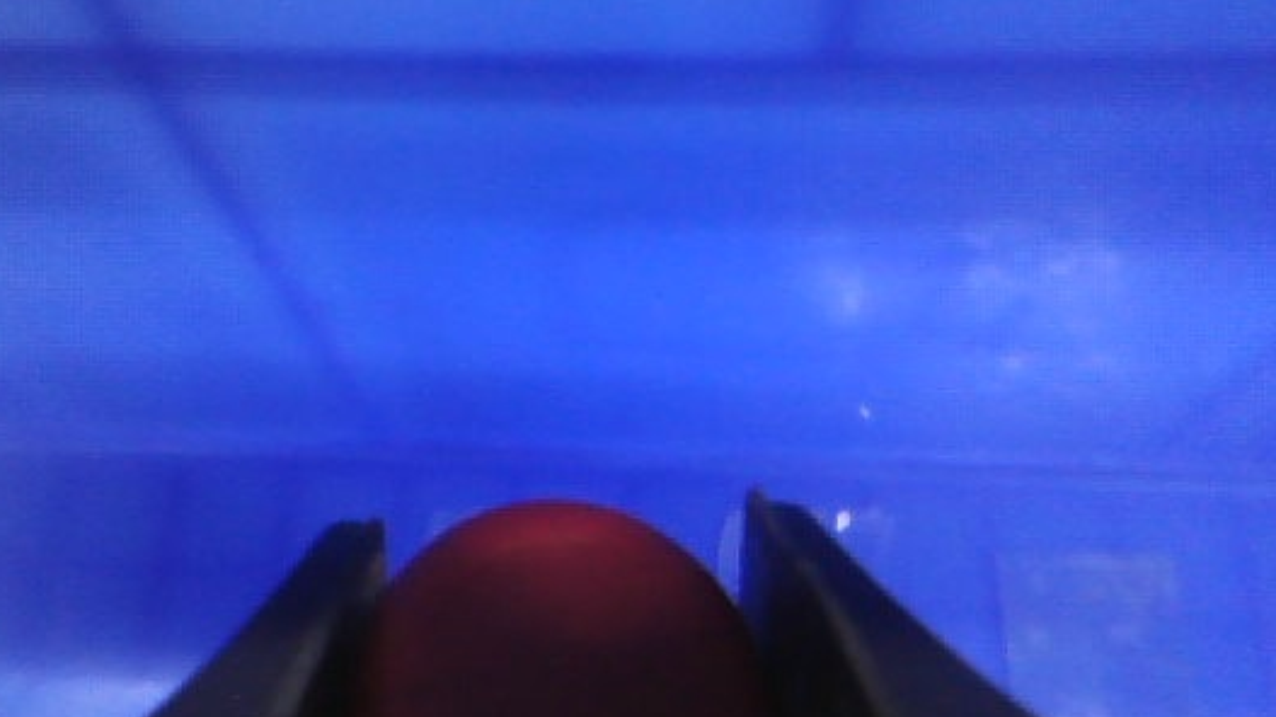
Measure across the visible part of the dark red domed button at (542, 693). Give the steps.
Physical span ≈ 3.3 cm
Edge pixels: (359, 693), (763, 693)
Span in the image = 763 − 359 = 404 px
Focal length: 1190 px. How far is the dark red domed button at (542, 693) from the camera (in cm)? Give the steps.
Distance from the camera = focal length × physical span / span in the image = 1190 × 3.3 / 404 = 9.7 cm
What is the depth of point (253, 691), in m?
0.083
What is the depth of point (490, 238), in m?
0.157
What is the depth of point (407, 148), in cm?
14.0
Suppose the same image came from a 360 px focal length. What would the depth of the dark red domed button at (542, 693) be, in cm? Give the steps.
Distance from the camera = focal length × physical span / span in the image = 360 × 3.3 / 404 = 2.9 cm
